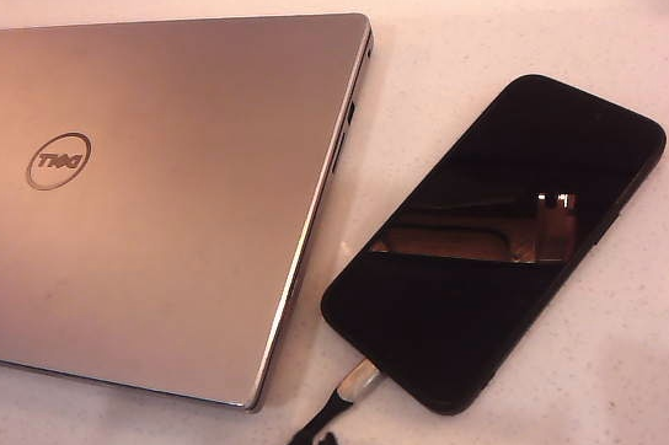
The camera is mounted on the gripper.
(1) How wide should I open the fingers to get around the phone seen at (x=499, y=241), in mm? A rough figure will do.
Solution: 80mm
(2) i need the depth for the laptop seen at (x=155, y=192)
Report lengths in mm. A rough figure will do.
Solution: 290mm
(3) What's the span of the phone seen at (x=499, y=241) along its longest direction, in mm? A rough figure will do.
Solution: 163mm
(4) Tell me the distance from the viewpoint to the table seen at (x=658, y=412). Report lengths in mm. A rough figure will do.
Solution: 206mm
